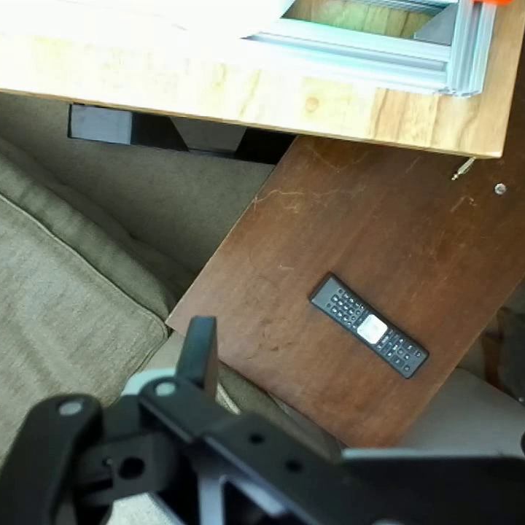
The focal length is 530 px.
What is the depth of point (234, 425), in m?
0.094
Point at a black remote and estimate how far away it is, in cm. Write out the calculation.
Position in the image: (335, 300)
Endpoints: (318, 286), (418, 366)
Size in the image = sqrt((418 - 318)^2 + (366 - 286)^2) = 128 px
Actual size ≈ 18.7 cm
Depth = focal length * actual size / size in the image = 530 * 18.7 / 128 = 77.4 cm
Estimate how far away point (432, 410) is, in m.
1.065
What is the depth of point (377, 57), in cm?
49.7
